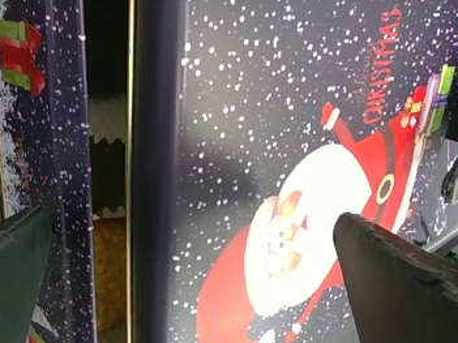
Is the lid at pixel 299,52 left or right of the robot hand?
Right
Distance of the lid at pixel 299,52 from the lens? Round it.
15cm
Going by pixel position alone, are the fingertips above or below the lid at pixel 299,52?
Below
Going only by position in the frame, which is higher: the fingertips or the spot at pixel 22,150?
The spot at pixel 22,150
